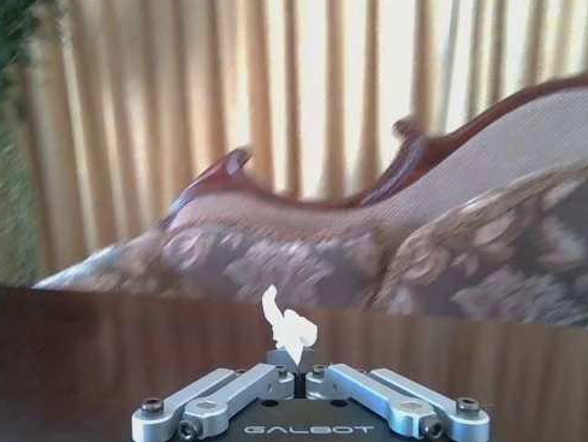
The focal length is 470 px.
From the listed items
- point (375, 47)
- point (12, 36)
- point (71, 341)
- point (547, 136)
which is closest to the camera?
point (71, 341)

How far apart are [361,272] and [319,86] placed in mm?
1015

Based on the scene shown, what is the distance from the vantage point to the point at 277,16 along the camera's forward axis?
6.772 ft

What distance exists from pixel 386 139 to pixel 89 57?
4.869ft

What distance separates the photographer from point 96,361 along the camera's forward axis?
13.81 inches

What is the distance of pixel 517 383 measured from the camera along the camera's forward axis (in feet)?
1.00

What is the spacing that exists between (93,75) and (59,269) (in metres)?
1.07

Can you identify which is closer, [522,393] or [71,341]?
[522,393]

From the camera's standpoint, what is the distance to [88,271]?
1295 mm

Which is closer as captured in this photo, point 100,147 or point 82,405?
point 82,405

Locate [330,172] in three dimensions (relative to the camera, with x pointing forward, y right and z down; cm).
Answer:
(214.2, 15.9, -21.4)

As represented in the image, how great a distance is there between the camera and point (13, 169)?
1.81 meters

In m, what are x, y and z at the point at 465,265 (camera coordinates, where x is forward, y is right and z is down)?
(1.252, 0.451, 0.118)

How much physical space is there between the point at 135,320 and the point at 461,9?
1.90 meters

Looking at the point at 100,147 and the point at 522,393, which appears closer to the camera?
the point at 522,393

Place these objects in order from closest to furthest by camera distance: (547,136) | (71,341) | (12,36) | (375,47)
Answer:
(71,341) < (547,136) < (12,36) < (375,47)

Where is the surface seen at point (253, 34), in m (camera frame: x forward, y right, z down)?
(2.107, -0.182, -0.818)

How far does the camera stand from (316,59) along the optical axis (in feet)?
6.74

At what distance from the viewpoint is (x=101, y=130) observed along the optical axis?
2.36m

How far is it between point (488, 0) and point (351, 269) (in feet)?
4.14

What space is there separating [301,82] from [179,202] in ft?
2.58

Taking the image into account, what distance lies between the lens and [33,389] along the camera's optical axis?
12.32 inches

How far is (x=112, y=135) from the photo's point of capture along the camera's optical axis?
234.1 cm
